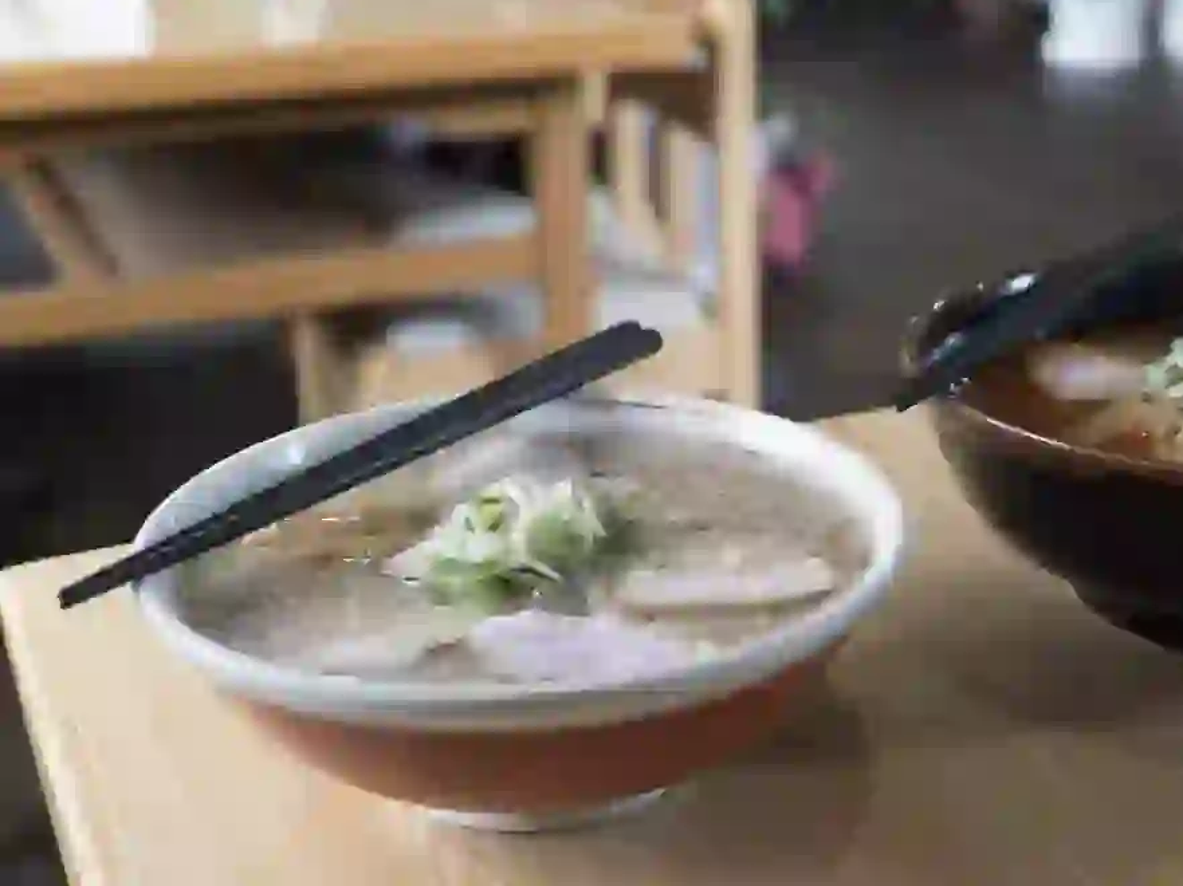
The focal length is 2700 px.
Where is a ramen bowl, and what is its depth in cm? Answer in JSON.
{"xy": [535, 724], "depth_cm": 71.2}
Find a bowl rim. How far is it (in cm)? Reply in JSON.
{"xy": [553, 699], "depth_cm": 70.6}
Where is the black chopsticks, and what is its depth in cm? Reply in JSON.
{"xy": [386, 455], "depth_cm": 80.7}
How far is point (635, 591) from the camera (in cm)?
78.9
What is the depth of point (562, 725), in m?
0.715
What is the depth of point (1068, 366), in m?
0.944
